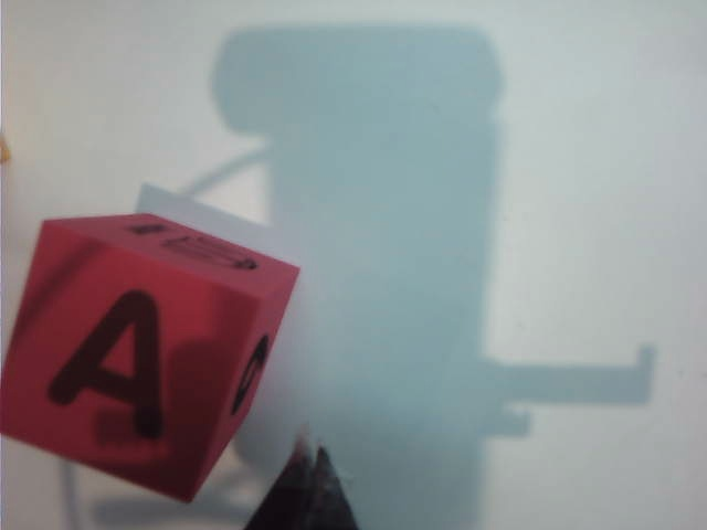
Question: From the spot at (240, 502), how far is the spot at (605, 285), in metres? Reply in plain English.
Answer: My estimate is 0.139 meters.

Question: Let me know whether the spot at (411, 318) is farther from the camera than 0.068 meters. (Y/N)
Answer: Y

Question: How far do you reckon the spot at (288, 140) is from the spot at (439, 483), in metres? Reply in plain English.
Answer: ~0.121 meters

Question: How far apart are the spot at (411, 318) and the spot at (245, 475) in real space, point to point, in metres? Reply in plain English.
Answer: Straight line: 0.077 meters.

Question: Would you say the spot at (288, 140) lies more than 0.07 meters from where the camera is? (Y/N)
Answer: Y

